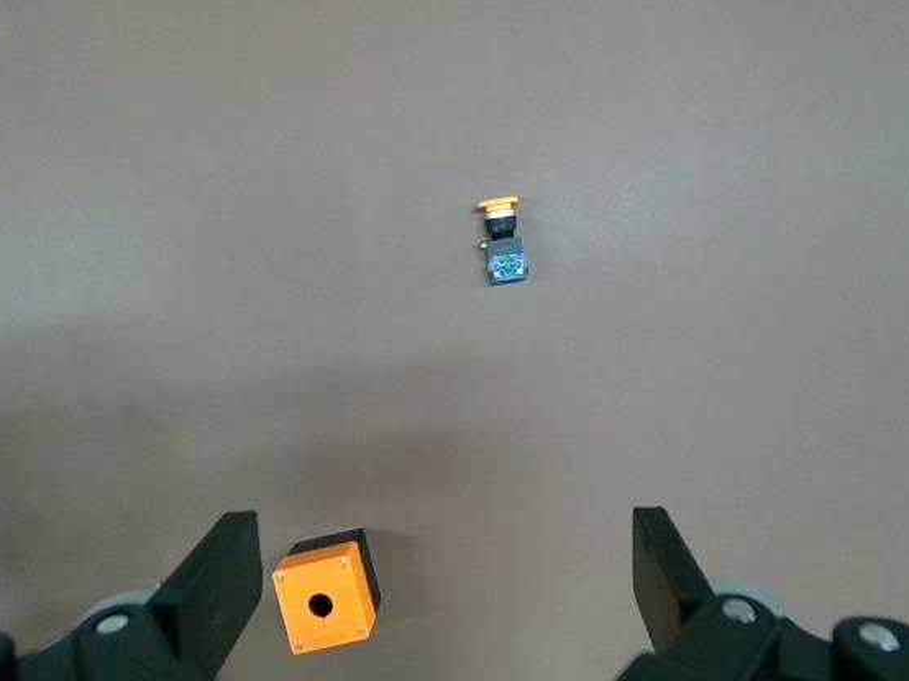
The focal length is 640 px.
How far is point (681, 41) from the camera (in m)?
0.597
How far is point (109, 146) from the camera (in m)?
0.616
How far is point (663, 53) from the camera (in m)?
0.598
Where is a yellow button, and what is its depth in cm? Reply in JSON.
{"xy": [502, 238], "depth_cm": 58.7}
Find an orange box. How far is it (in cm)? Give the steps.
Pixel: (324, 591)
Opposite edges: (316, 546), (338, 646)
Size in the image = sqrt((338 - 316)**2 + (646 - 546)**2) = 102 px
Physical size ~ 8.7 cm
Depth = focal length * physical size / size in the image = 640 * 8.7 / 102 = 54.6 cm
